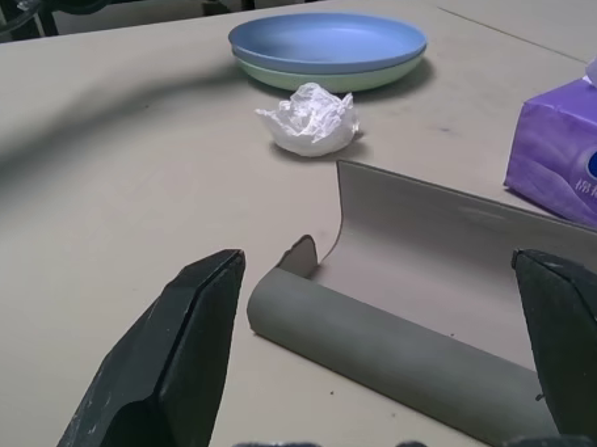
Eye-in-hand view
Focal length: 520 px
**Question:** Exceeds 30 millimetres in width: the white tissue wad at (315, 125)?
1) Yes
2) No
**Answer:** 1

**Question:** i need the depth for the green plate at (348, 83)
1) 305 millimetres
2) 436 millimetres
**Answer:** 2

